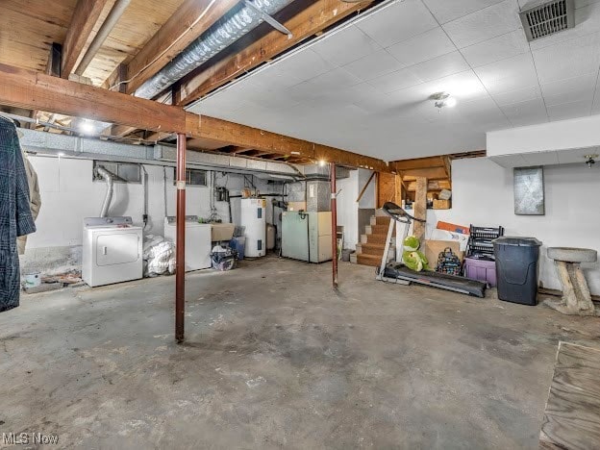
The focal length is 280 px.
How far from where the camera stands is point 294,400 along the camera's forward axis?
1909 millimetres

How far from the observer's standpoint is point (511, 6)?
1404 mm

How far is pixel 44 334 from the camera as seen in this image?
2.87m

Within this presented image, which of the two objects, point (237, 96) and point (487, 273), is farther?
point (487, 273)

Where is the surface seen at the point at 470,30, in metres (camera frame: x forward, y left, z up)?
(1.59, -0.97, 1.10)

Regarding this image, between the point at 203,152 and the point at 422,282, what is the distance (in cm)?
440

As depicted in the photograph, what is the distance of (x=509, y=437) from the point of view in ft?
5.25

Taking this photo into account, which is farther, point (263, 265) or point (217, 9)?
point (263, 265)

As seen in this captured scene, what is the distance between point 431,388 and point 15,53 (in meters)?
4.06

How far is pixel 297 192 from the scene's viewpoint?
725 centimetres

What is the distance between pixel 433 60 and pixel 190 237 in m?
5.07

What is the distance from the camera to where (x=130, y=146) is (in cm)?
441

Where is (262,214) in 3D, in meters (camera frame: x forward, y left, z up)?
(7.05, 0.95, 0.25)

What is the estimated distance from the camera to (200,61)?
1.86 meters

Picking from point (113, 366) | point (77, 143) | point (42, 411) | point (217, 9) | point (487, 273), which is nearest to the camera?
point (217, 9)

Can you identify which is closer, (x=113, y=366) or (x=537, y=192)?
(x=113, y=366)

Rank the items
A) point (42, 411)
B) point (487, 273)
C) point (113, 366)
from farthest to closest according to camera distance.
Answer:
1. point (487, 273)
2. point (113, 366)
3. point (42, 411)

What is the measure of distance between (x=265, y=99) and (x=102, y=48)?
1.28m

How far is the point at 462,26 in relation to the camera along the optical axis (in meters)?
1.56

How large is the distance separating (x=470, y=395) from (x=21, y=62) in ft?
14.3

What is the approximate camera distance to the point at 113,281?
4678 millimetres

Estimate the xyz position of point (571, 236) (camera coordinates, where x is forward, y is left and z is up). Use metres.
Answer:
(4.27, -4.14, -0.17)

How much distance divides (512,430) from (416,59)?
2.39m
